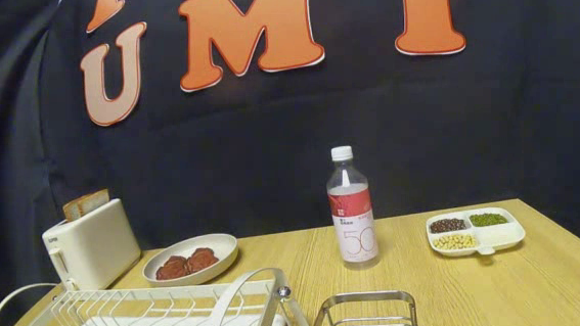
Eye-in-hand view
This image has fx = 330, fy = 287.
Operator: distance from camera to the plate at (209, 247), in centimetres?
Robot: 63.4 centimetres
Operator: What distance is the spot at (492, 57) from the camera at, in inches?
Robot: 23.8 inches
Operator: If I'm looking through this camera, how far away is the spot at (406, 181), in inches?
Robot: 27.1 inches
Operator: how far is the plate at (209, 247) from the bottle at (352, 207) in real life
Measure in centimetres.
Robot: 34.5 centimetres
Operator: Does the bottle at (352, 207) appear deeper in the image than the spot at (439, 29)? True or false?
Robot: False
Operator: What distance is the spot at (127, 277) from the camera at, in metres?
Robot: 0.601 metres
